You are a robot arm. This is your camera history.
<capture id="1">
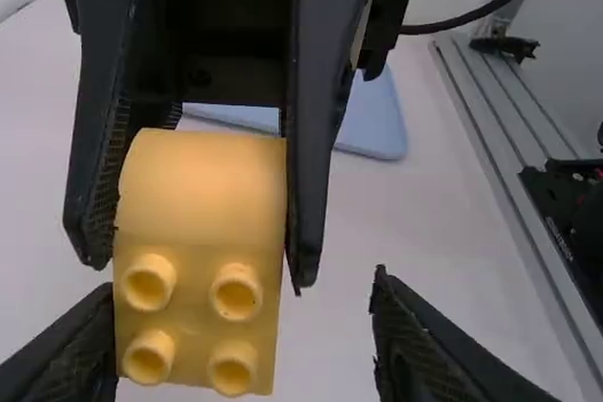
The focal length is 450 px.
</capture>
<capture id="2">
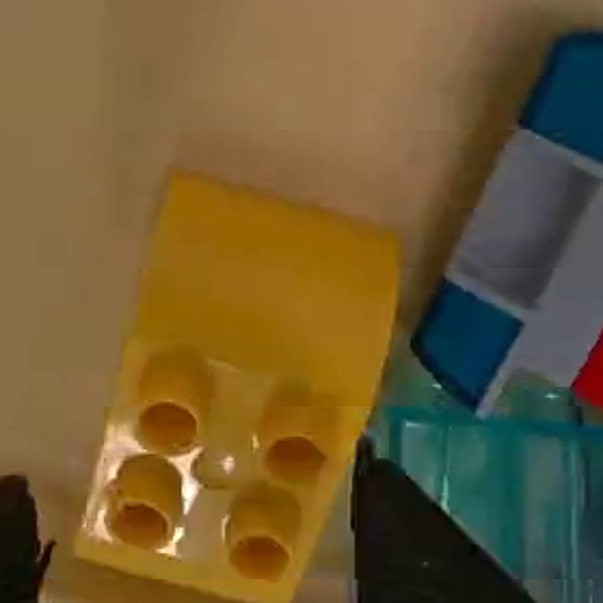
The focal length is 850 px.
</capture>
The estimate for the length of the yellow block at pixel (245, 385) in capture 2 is 5.6cm.
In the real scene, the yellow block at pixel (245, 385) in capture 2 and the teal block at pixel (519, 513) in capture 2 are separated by 4.3cm, point to point.
